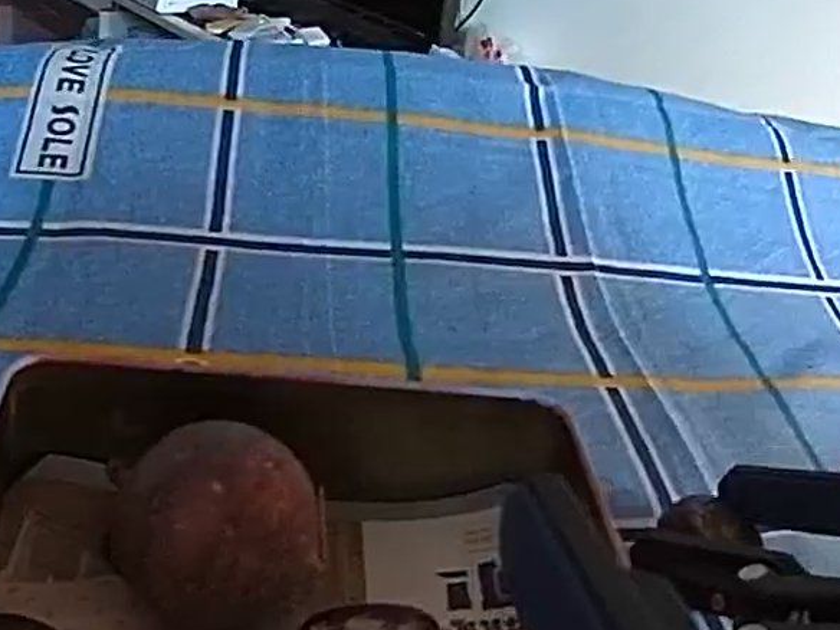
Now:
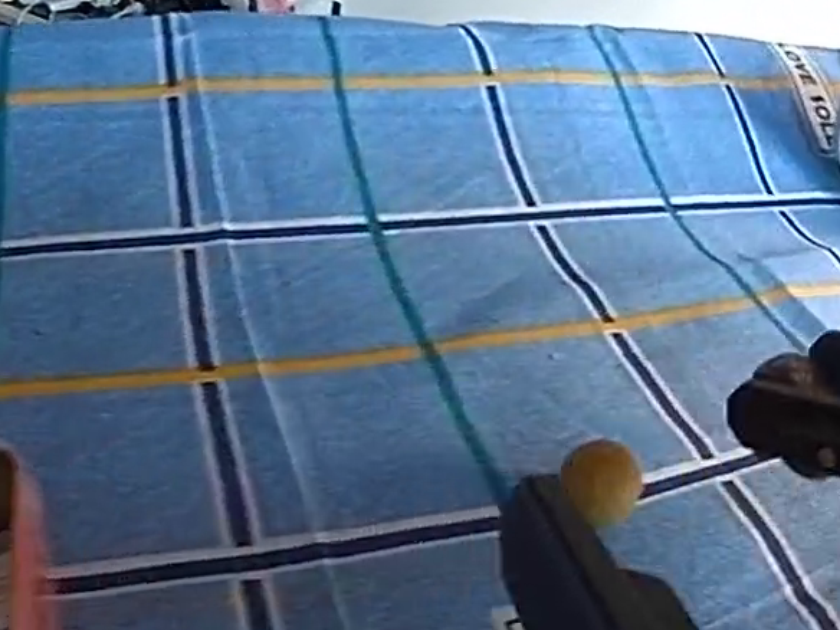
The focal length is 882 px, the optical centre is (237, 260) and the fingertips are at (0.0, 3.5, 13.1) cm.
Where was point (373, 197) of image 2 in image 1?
[704, 254]
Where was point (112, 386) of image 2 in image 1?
[533, 381]
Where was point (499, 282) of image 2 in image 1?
[807, 339]
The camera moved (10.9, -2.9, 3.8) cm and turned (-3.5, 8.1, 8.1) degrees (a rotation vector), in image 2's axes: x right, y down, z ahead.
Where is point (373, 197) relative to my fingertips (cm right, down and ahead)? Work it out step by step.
In image 1: (704, 254)
Lens distortion: too large to triangulate
Depth ~ 37.7 cm
Right of the camera = (x - centre x) * depth / focal length = (373 - 237) * 37.7 / 882 = 5.8 cm
Down from the camera = (y - centre y) * depth / focal length = (197 - 260) * 37.7 / 882 = -2.7 cm
Offset = (right, down, depth) - fingertips = (5.8, -2.7, 37.7) - (0.0, 3.5, 13.1) = (5.8, -6.2, 24.6) cm
Between the fingers? no
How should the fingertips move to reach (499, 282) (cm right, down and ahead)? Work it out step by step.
In image 1: (807, 339)
Lens distortion: too large to triangulate
Depth ~ 34.4 cm
Right of the camera ~ 10.6 cm
Down from the camera ~ 0.9 cm
Offset = (right, down, depth) - fingertips = (10.6, 0.9, 34.4) - (0.0, 3.5, 13.1) = (10.6, -2.6, 21.3) cm
Between the fingers? no
